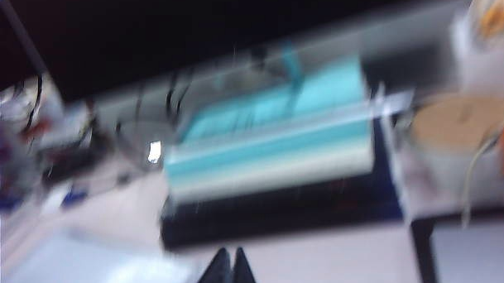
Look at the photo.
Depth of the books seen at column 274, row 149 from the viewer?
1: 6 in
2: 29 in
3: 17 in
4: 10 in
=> 3
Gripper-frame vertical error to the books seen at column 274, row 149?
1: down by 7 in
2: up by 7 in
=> 1
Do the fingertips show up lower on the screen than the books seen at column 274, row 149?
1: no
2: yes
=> 2
